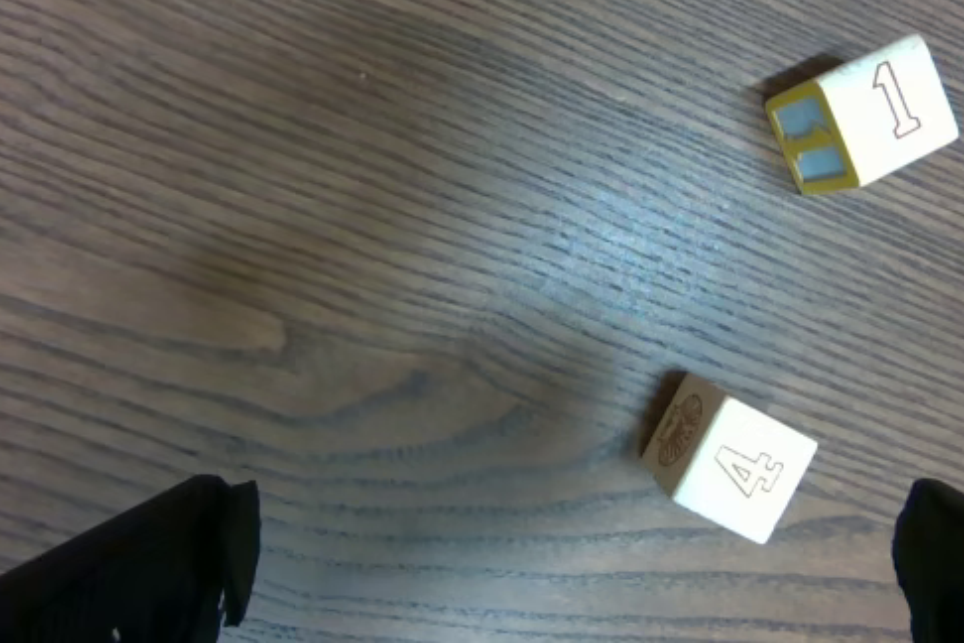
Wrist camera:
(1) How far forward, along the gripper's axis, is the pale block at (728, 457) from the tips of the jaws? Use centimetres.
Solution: 5.7 cm
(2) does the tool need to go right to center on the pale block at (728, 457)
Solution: Yes
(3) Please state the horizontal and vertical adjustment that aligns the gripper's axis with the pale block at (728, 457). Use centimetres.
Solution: Right by 4.5 cm, down by 3.8 cm
